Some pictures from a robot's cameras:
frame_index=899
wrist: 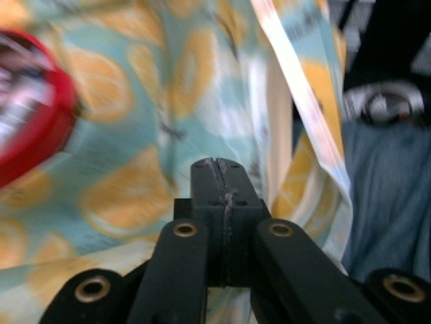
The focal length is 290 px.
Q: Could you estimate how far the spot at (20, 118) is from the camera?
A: ~8.8 centimeters
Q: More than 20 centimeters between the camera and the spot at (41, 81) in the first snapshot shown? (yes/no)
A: No
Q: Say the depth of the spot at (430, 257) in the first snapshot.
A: ~19.3 centimeters
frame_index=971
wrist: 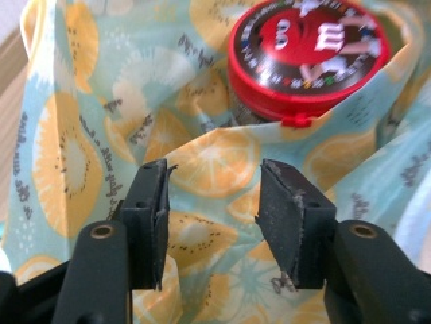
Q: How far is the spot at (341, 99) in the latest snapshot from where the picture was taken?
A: ~11.8 centimeters
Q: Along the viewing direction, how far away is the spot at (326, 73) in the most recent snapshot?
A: ~11.8 centimeters
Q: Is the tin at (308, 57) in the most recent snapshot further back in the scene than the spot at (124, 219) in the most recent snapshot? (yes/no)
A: Yes
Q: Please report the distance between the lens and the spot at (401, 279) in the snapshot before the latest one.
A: ~6.1 centimeters
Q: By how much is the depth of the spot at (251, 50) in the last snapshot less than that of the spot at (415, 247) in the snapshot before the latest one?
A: 7.4 centimeters
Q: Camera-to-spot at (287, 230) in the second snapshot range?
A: ~8.3 centimeters
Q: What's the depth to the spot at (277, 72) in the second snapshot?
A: ~12.1 centimeters
